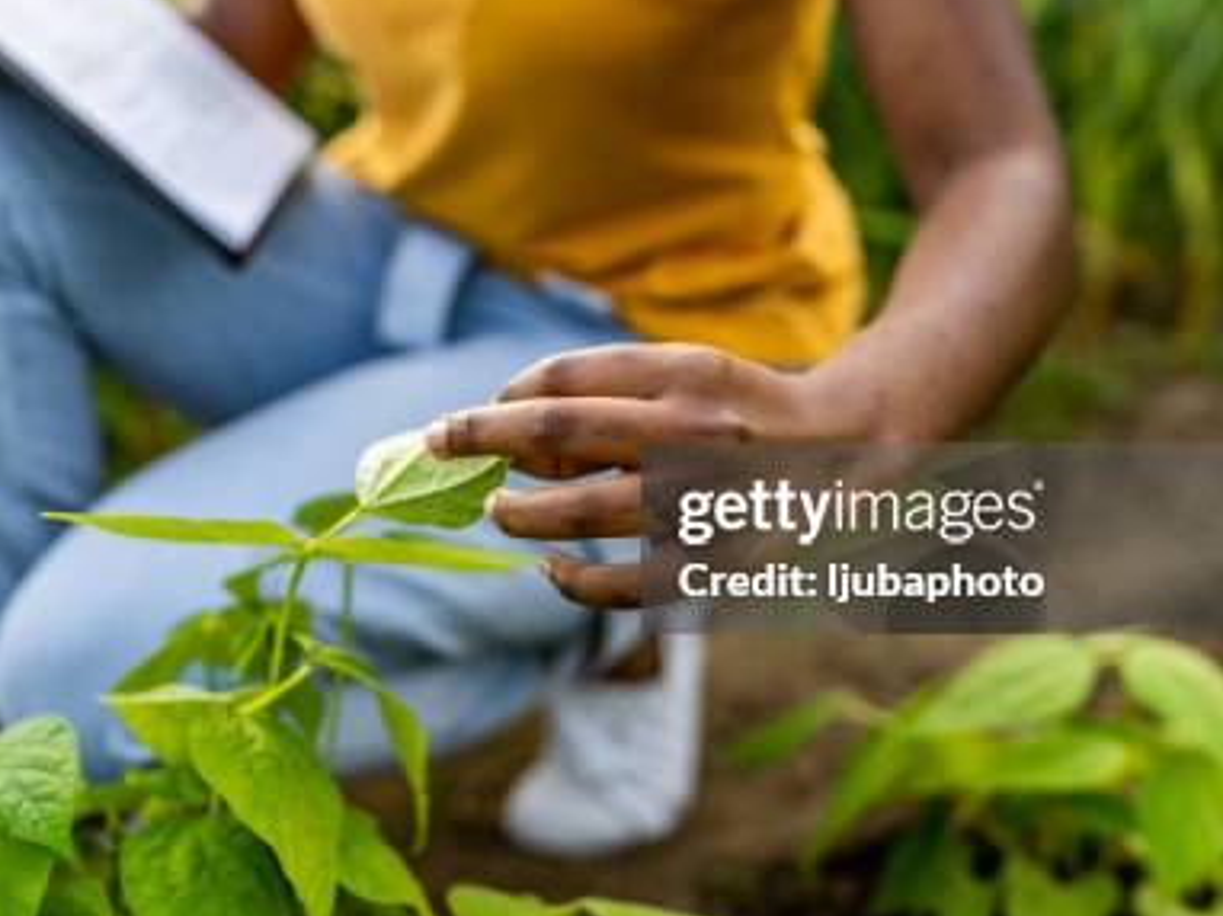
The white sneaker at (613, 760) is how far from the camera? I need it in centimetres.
Looks like 162.6cm.
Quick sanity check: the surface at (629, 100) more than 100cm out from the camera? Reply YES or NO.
YES.
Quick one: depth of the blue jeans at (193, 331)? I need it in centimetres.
The camera is 159.1cm from the blue jeans at (193, 331).
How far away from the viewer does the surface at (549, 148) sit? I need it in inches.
Roughly 59.6in.
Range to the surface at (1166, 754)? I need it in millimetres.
That's 1429mm.
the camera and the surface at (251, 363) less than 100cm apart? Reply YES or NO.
NO.
